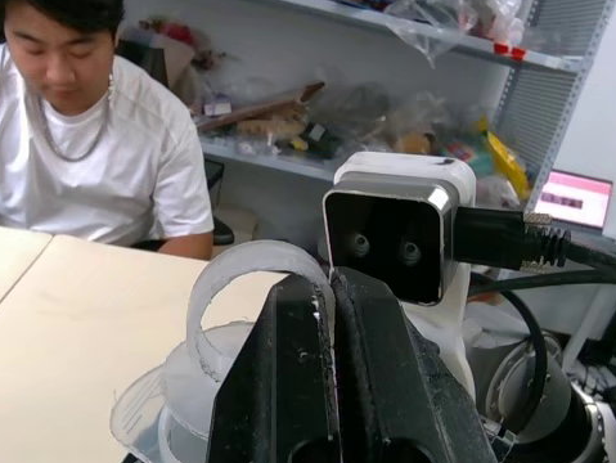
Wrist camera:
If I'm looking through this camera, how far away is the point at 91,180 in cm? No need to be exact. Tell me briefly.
The point at 91,180 sits 91cm from the camera.

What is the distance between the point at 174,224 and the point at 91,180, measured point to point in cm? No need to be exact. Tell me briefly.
The distance separating the point at 174,224 and the point at 91,180 is roughly 18cm.

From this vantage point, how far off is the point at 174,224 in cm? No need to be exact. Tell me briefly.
The point at 174,224 appears at a camera distance of 100cm.

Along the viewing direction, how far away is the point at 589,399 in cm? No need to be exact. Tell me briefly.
The point at 589,399 appears at a camera distance of 30cm.

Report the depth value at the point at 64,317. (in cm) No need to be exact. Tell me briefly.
The point at 64,317 is at a depth of 48cm.

